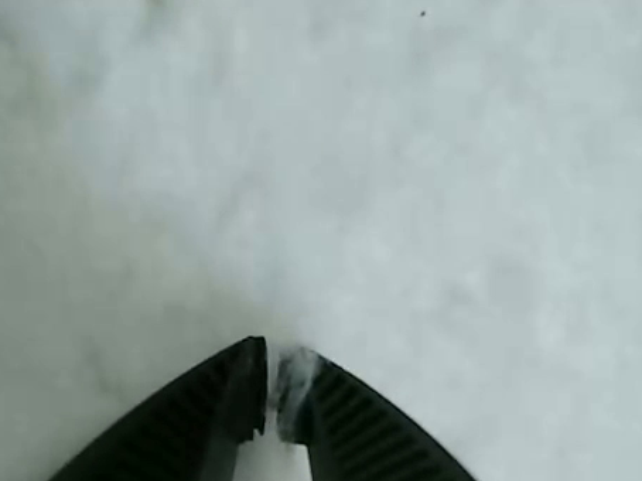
Question: So how far away from us is point <429, 234> in this picture?
a: 20.8 centimetres b: 44.8 centimetres c: 30.5 centimetres d: 14.2 centimetres
Answer: d

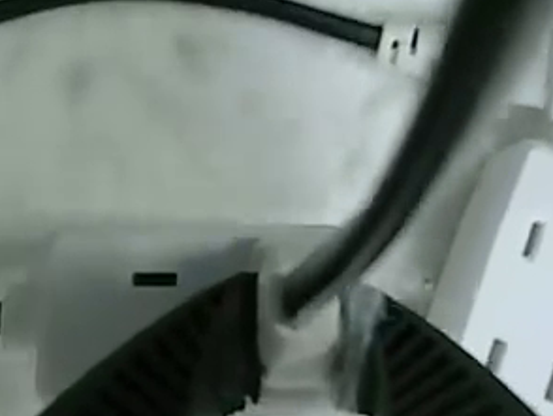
Question: So how far away from us is point <452, 245> in this picture?
a: 4.7 centimetres b: 16.8 centimetres c: 2.5 centimetres d: 8.9 centimetres
Answer: b

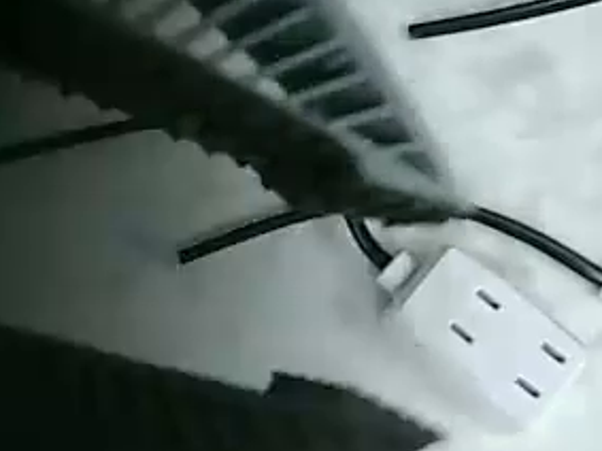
Question: So how far away from us is point <103, 311> in this picture?
a: 51.4 centimetres b: 25.3 centimetres
Answer: b

